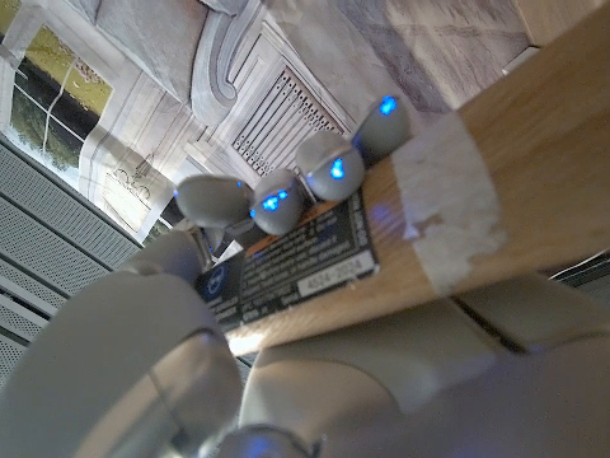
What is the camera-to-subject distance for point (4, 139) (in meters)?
1.227

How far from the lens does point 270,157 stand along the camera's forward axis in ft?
1.871

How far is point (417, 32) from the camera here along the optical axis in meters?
0.454

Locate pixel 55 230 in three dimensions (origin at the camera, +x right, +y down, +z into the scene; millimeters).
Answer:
(-1107, 9, 1212)

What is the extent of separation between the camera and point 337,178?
0.075m

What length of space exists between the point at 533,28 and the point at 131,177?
75.3 centimetres

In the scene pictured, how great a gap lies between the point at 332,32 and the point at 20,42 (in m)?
0.573

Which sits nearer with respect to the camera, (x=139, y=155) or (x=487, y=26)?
(x=487, y=26)

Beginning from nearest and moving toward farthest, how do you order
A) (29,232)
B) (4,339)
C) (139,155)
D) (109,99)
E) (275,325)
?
1. (275,325)
2. (109,99)
3. (139,155)
4. (4,339)
5. (29,232)

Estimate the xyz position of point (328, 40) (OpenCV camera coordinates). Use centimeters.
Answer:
(3.6, -27.1, 45.2)

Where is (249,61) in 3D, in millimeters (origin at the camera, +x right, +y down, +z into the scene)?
(-95, -260, 483)

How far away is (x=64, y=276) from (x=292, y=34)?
4.309ft

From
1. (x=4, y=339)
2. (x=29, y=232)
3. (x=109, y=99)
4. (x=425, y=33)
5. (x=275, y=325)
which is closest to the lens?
(x=275, y=325)

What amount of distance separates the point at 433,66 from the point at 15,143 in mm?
858

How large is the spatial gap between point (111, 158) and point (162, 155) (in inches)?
4.07

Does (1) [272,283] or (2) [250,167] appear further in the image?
(2) [250,167]

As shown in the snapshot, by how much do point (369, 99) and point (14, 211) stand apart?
1.475 meters

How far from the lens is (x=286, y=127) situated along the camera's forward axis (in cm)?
53.2

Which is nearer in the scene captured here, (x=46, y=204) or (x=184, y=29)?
(x=184, y=29)

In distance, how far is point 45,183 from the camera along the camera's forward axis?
1.265 m

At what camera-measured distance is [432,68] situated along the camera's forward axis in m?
0.478

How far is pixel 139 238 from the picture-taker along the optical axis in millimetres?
703

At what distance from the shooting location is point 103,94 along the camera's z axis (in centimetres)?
54.5
